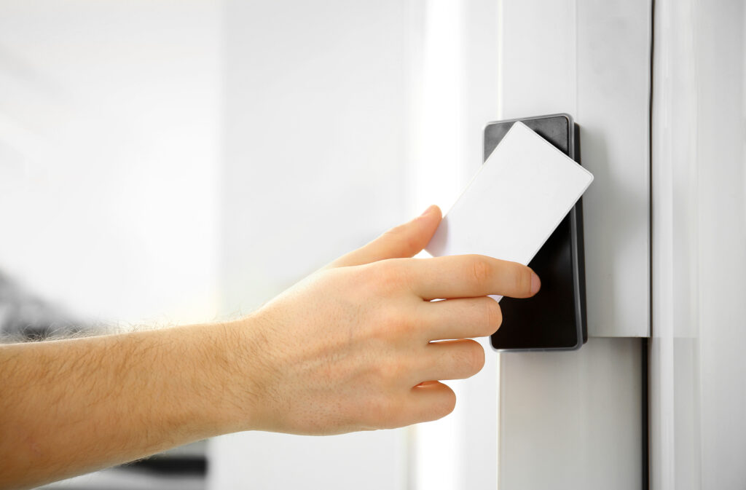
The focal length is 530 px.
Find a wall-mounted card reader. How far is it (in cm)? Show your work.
Pixel: (549, 262)
Edge pixels: (547, 116), (549, 349)
Size in the image = sqrt((549 - 547)^2 + (349 - 116)^2) = 233 px
Actual size ≈ 13.1 cm
Depth = focal length * actual size / size in the image = 530 * 13.1 / 233 = 29.8 cm
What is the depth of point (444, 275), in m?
0.309
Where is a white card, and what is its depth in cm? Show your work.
Pixel: (511, 201)
Edge pixels: (436, 255), (567, 156)
Size in the image = sqrt((567 - 436)^2 + (255 - 156)^2) = 164 px
Actual size ≈ 9.4 cm
Depth = focal length * actual size / size in the image = 530 * 9.4 / 164 = 30.4 cm
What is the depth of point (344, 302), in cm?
32.8
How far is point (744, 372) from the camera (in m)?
0.231
